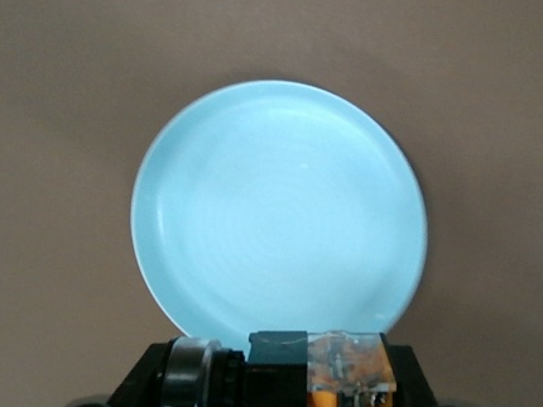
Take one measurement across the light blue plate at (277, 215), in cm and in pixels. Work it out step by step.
Physical size ~ 18.4 cm
Edges: (133, 231), (419, 192)
Size in the image = sqrt((419 - 133)**2 + (231 - 192)**2) = 289 px
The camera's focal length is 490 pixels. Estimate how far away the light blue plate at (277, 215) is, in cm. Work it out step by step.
Distance from the camera = focal length * physical size / size in the image = 490 * 18.4 / 289 = 31.2 cm
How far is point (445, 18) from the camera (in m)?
0.284
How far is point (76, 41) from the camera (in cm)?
31.9
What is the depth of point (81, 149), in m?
0.332
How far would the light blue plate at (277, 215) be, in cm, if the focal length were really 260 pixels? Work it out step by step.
Distance from the camera = focal length * physical size / size in the image = 260 * 18.4 / 289 = 16.6 cm
